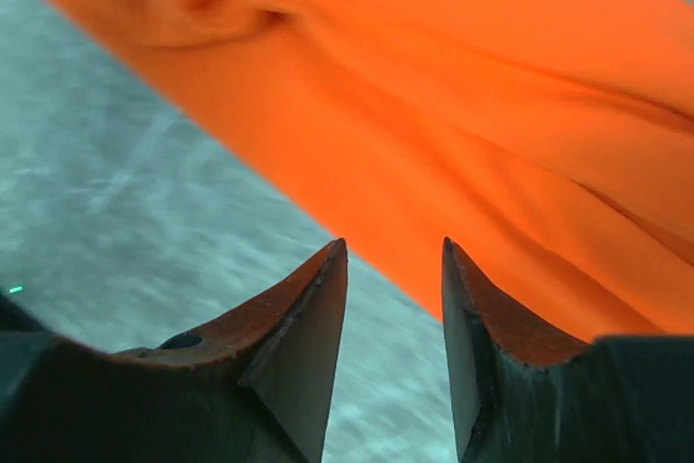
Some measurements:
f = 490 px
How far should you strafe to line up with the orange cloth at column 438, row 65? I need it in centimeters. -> right by 1.7 centimeters
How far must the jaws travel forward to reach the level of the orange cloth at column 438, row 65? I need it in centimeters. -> 9.3 centimeters
